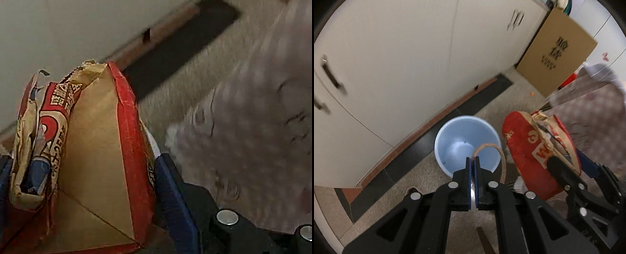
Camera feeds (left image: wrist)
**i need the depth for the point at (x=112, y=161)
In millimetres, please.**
113 mm

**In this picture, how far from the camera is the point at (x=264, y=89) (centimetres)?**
21.1 cm

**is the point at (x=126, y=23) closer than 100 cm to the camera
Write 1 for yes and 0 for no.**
1

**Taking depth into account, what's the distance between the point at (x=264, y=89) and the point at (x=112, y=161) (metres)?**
0.144 m

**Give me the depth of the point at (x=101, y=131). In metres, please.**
0.120 m

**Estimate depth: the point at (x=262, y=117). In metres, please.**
0.229 m

